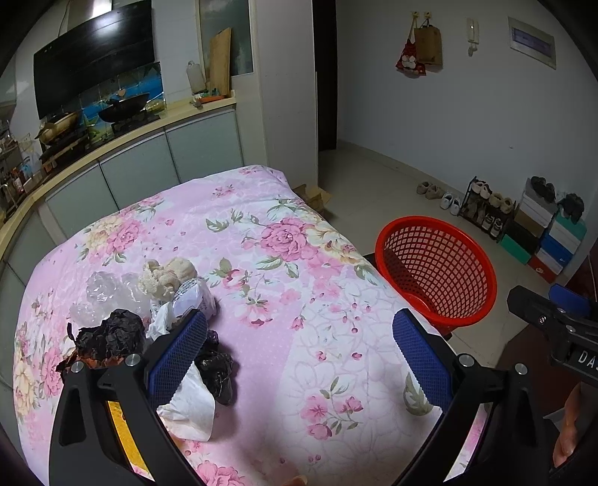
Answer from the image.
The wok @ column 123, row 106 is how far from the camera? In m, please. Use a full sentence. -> The distance from the camera to the wok @ column 123, row 106 is 0.732 m.
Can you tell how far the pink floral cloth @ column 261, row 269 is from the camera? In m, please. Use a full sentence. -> Relative to the camera, the pink floral cloth @ column 261, row 269 sits at a depth of 0.268 m.
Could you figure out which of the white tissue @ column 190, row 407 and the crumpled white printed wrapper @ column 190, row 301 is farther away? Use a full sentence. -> Out of the white tissue @ column 190, row 407 and the crumpled white printed wrapper @ column 190, row 301, the one further from the camera is the crumpled white printed wrapper.
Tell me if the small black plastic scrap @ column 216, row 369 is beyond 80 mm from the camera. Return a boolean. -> true
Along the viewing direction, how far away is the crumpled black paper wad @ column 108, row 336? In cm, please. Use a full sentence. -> The distance from the camera to the crumpled black paper wad @ column 108, row 336 is 12.0 cm.
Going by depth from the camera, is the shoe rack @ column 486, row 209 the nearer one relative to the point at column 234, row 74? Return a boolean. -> false
